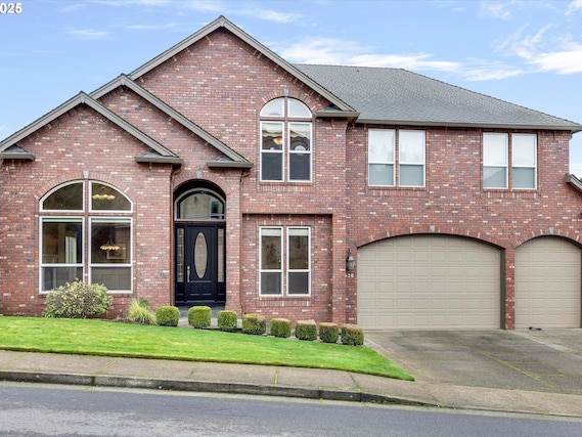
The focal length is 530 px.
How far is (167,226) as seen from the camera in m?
14.0

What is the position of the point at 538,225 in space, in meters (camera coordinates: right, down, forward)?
(7.98, 0.23, 16.84)

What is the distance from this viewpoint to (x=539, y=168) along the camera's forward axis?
16980 mm

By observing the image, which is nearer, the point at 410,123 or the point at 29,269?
the point at 29,269

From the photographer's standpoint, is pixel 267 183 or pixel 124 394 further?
pixel 267 183

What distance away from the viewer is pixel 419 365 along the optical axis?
11440mm

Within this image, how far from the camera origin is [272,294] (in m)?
15.5

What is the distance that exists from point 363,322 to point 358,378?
702cm

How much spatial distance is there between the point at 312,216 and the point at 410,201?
325 cm

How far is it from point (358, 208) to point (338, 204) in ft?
3.28

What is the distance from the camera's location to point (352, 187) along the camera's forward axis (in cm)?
1617

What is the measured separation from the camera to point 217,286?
16414 mm

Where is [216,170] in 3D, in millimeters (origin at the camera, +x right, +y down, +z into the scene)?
(-2066, -1331, 14675)

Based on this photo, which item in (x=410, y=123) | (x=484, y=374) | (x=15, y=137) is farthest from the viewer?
(x=410, y=123)

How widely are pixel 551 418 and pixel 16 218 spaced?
1279cm

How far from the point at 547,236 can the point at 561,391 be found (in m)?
8.42

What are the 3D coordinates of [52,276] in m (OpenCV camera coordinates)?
(-6.18, 1.51, 13.84)

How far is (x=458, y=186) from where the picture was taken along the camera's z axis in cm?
1662

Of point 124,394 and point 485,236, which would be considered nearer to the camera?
point 124,394

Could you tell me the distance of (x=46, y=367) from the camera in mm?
8559

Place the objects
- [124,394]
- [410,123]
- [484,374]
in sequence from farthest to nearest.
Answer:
[410,123] > [484,374] > [124,394]

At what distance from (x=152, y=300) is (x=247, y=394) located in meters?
6.33

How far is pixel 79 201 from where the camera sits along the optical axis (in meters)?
14.1
